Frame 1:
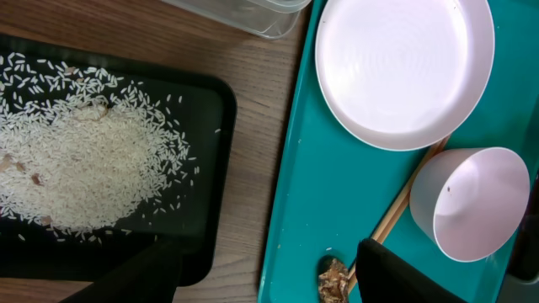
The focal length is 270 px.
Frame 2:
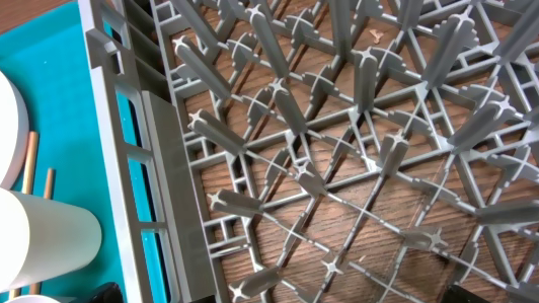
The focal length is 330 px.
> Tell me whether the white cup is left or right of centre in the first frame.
right
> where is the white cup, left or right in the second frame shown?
left
